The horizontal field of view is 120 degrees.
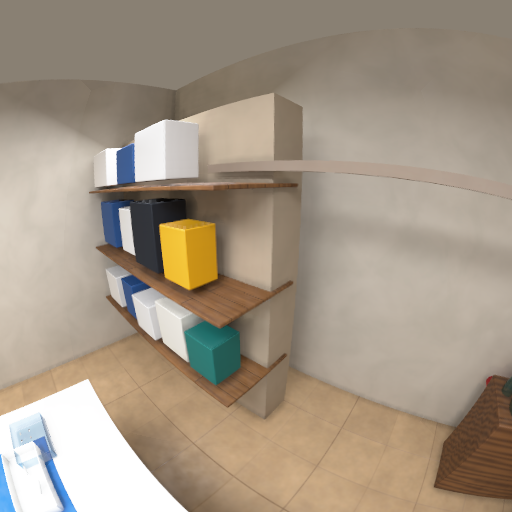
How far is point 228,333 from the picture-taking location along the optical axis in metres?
1.189

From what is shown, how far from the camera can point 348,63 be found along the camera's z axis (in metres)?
1.099

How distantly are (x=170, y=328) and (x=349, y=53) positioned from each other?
2.002 metres

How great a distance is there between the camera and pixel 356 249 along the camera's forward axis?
1423 millimetres

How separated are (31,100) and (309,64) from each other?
216.9 cm

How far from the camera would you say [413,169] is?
1.938ft

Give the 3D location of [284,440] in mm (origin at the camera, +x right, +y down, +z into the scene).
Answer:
(189, 1227, 1298)

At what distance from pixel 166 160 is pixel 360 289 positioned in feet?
4.375

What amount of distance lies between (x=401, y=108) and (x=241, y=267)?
49.59 inches

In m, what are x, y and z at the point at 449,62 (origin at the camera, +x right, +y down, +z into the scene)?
(1.056, -1.056, 0.725)

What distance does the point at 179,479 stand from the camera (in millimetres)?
971

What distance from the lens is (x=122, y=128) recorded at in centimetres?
182.8

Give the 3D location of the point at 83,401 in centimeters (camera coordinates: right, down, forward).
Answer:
(-76.0, 64.1, 75.3)

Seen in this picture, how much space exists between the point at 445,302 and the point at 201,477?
5.823 feet

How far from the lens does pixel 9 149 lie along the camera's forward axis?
1069 millimetres

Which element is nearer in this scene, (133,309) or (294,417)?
(294,417)

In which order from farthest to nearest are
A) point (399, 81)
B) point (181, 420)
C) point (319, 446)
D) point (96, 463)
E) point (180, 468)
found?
point (181, 420), point (319, 446), point (180, 468), point (399, 81), point (96, 463)

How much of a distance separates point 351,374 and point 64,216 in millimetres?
2670

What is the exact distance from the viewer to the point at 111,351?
80.72 inches

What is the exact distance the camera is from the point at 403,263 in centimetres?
124.7

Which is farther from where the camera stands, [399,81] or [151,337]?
[151,337]

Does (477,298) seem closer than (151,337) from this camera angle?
Yes

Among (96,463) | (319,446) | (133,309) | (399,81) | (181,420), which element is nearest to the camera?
(96,463)
